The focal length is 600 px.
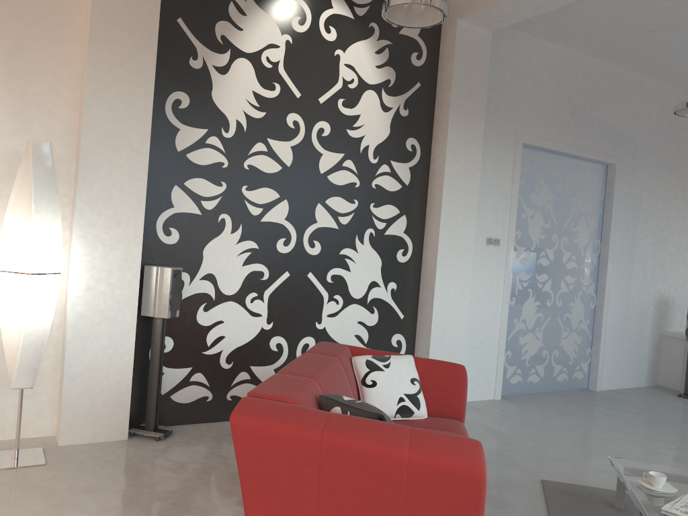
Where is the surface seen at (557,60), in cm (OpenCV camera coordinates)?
(211, -195, 590)

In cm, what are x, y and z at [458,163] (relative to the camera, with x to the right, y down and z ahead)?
(97, -80, 506)

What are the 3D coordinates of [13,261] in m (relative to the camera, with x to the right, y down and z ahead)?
(-1.78, 0.02, 3.21)

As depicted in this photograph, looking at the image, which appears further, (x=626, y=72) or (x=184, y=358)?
(x=626, y=72)

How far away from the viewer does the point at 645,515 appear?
2.55 m

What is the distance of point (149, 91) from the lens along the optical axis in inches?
147

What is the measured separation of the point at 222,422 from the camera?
14.1 ft

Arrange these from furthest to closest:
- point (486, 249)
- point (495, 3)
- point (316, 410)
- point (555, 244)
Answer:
1. point (555, 244)
2. point (486, 249)
3. point (495, 3)
4. point (316, 410)

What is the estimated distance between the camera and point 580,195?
6.32 m

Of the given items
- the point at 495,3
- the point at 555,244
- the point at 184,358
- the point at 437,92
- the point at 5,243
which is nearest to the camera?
the point at 5,243

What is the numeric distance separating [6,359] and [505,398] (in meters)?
4.31

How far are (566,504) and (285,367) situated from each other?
1796 mm

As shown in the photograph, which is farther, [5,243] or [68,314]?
[68,314]

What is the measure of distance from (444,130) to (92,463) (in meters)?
3.59

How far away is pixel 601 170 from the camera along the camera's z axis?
6474 millimetres

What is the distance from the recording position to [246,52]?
426 cm

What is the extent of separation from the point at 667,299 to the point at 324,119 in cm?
496

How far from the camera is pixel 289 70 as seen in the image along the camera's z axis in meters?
4.44

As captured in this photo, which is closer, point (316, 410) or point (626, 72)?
point (316, 410)

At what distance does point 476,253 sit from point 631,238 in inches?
91.4

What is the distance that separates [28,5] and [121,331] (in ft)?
6.69

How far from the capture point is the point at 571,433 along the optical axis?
187 inches

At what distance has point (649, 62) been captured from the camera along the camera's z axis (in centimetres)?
616
